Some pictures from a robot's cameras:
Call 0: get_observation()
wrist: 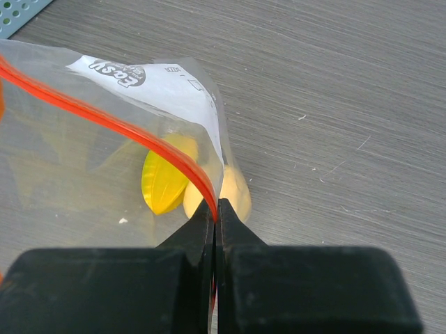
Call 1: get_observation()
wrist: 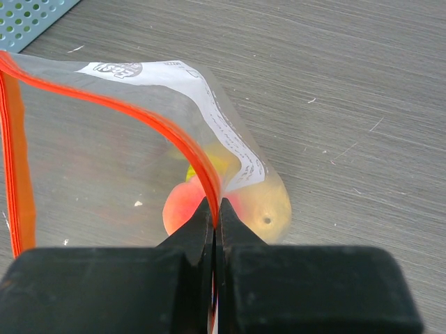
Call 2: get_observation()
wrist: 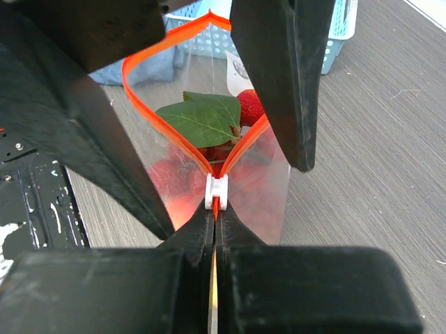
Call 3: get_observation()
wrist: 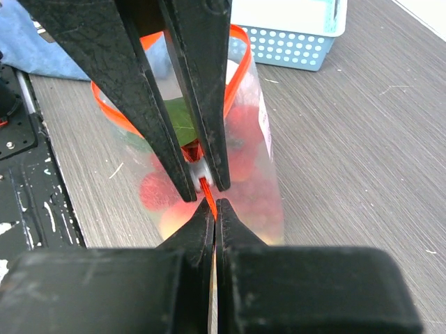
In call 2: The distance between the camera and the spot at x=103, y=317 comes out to 3.0 cm.
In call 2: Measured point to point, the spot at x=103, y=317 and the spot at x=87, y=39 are 9.0 cm apart.
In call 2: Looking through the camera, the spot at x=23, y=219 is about 39.1 cm away.
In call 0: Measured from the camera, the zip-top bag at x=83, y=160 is 34.9 cm away.
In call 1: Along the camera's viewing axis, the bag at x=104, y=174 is 36.7 cm out.
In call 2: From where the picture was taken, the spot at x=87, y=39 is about 9.0 cm away.
